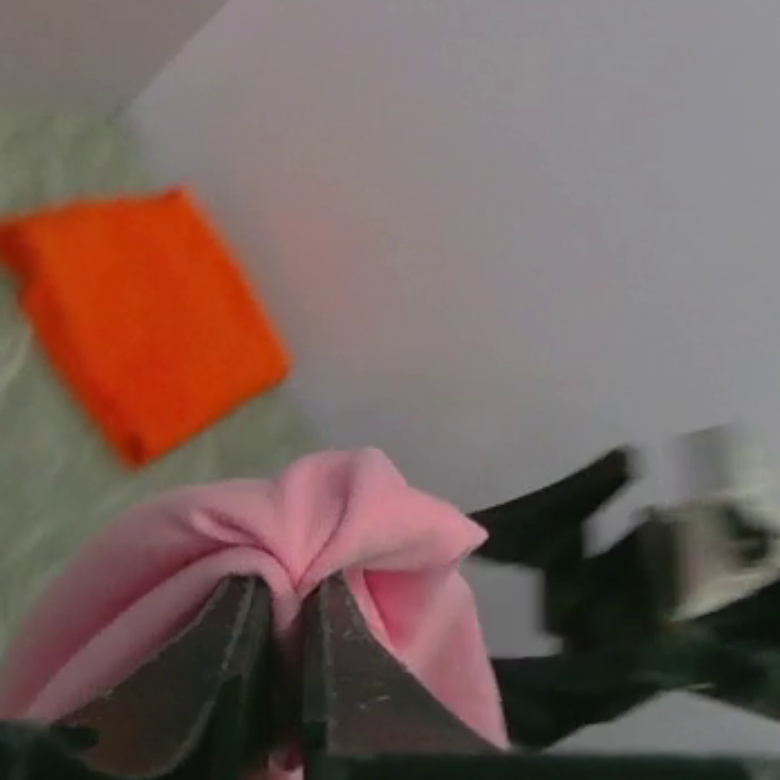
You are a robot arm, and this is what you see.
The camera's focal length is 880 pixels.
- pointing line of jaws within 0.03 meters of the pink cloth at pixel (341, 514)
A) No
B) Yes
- B) Yes
